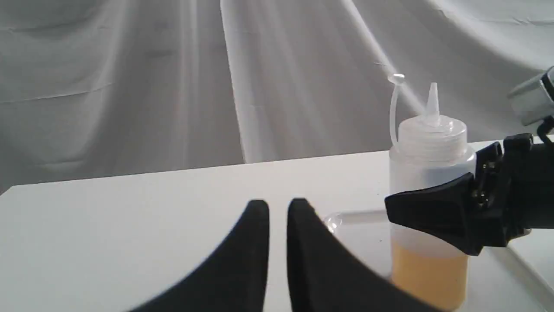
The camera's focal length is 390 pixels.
Depth estimate for the surface at (430,131), please. I need it in inches. Answer: The distance between the lens and the surface at (430,131) is 12.4 inches.
which one closer to camera, the surface at (330,279) or the surface at (182,60)? Answer: Comparing the surface at (330,279) with the surface at (182,60), the nearer to the camera is the surface at (330,279).
How far from the surface at (182,60) is the surface at (430,131)? I need it in inches. Answer: The Euclidean distance from the surface at (430,131) to the surface at (182,60) measures 35.0 inches.
